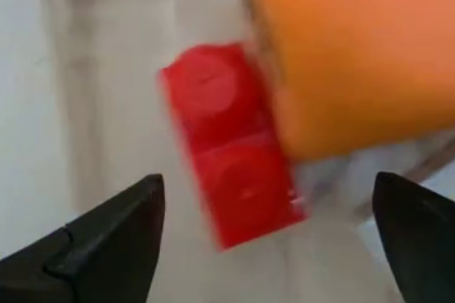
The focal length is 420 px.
How far to the side of the end effector does the small red brick lie in inches?
Answer:
0.5 in to the left.
how far forward must the claw go to be level with the small red brick
I need it in inches.
Answer:
0.6 in.
